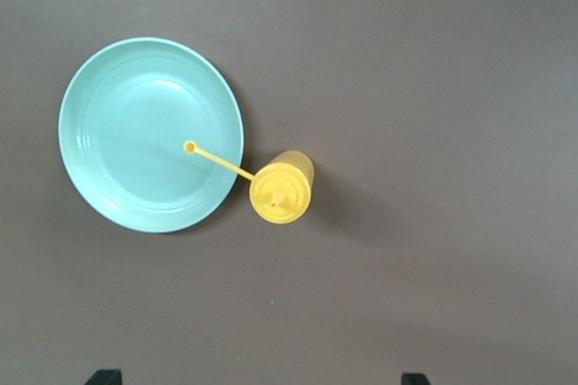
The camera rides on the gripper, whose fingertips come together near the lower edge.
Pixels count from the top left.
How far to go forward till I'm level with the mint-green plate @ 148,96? 35.8 cm more.
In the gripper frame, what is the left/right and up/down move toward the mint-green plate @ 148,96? It's 14.3 cm to the left and 14.0 cm up in the gripper's frame.
